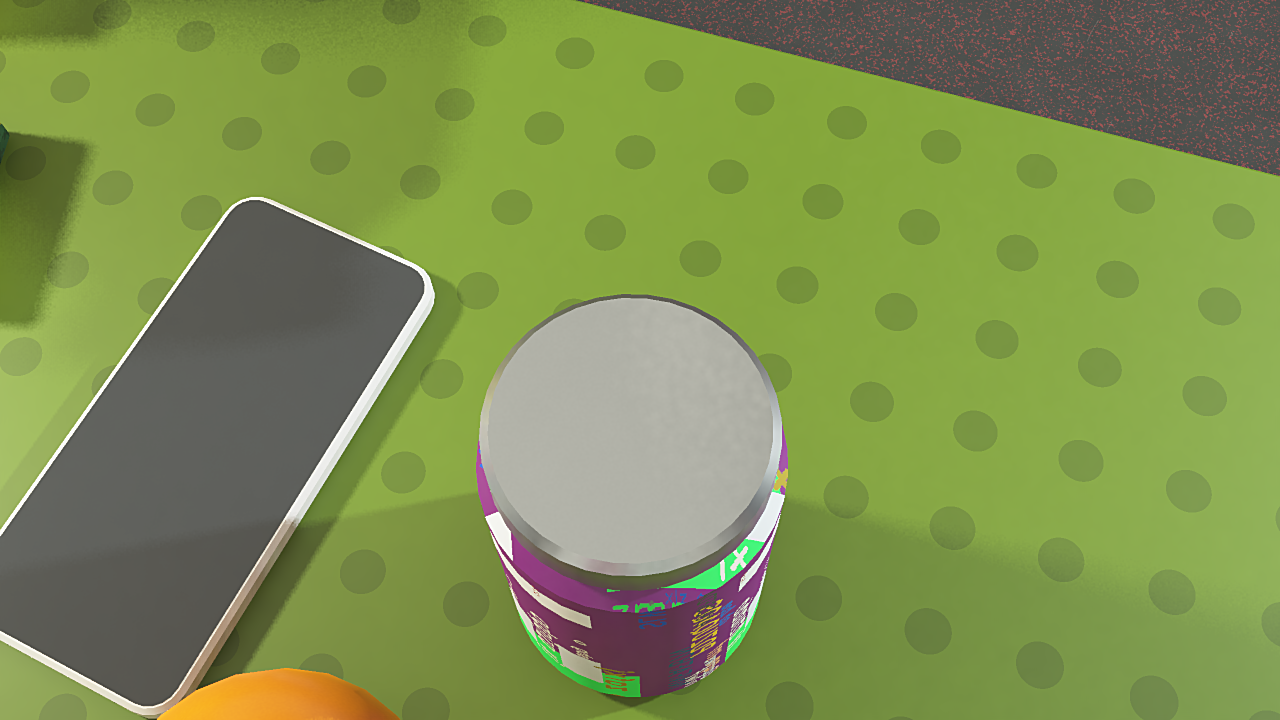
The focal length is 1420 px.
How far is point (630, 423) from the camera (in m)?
0.295
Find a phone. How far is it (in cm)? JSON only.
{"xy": [203, 453], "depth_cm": 40.8}
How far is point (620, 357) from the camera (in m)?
0.301
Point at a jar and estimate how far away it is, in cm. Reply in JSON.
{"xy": [633, 489], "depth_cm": 28.9}
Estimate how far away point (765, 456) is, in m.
0.291
